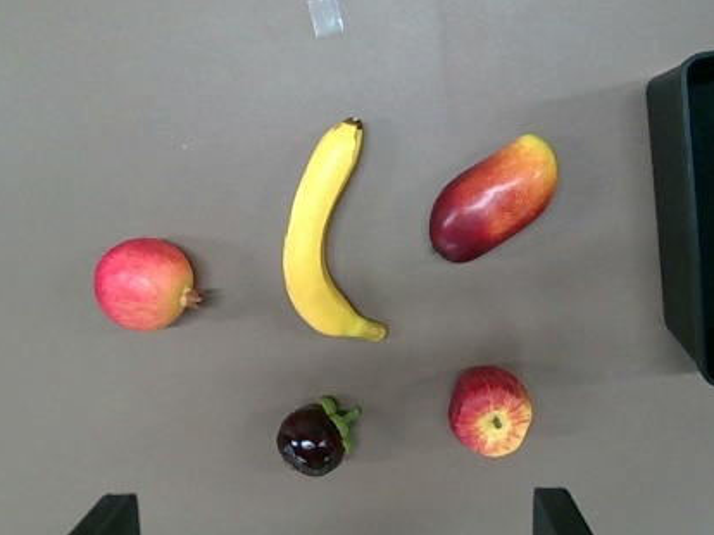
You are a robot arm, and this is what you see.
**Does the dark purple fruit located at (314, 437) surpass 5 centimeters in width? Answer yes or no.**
yes

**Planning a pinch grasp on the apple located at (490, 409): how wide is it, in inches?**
2.7 inches

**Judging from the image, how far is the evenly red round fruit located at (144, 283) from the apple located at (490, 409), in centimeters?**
29.4 centimeters

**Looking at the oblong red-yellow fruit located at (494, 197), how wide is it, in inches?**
2.5 inches

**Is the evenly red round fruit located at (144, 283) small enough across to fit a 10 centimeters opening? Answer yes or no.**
yes

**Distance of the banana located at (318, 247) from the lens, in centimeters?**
54.9 centimeters

